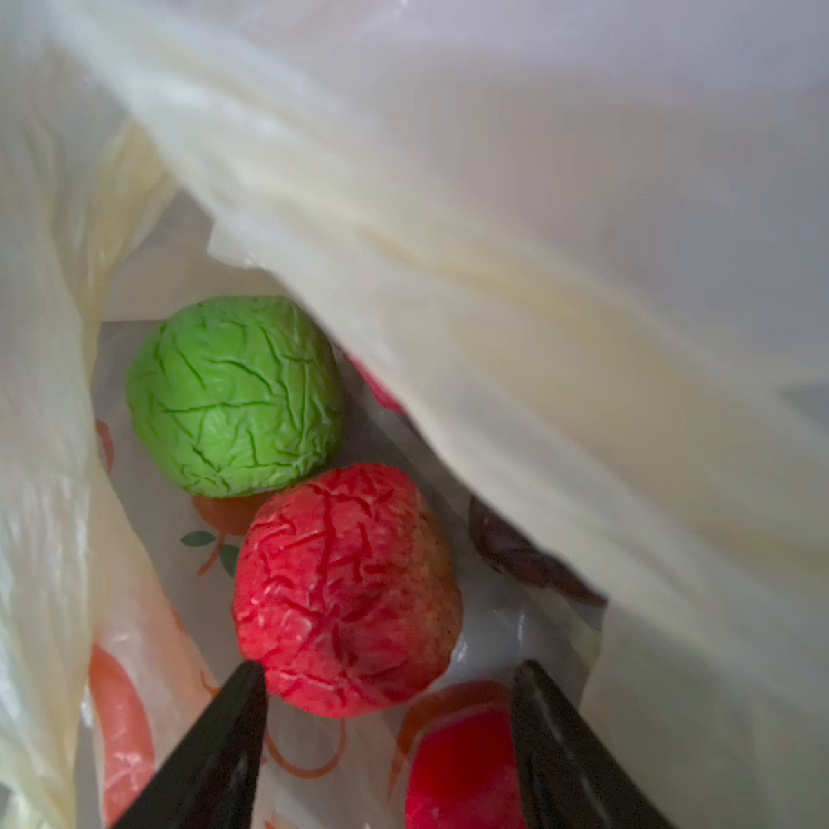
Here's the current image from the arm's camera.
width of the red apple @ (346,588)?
I'd put it at 5.6 centimeters.
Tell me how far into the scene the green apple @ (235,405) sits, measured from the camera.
I'd say 12.0 centimeters.
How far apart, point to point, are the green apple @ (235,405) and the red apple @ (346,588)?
Around 5.2 centimeters, point to point.
